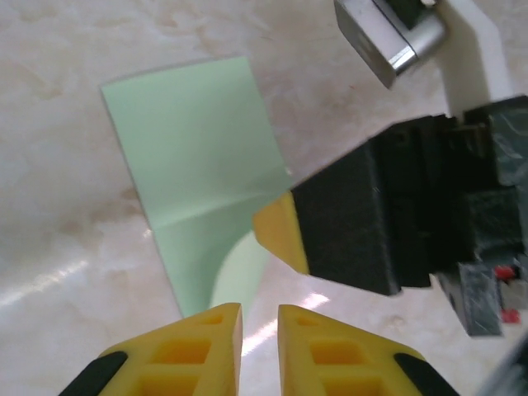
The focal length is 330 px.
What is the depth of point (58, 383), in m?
0.17
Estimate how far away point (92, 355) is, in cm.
17.6
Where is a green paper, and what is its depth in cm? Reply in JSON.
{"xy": [195, 132], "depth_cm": 21.2}
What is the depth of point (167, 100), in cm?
20.6
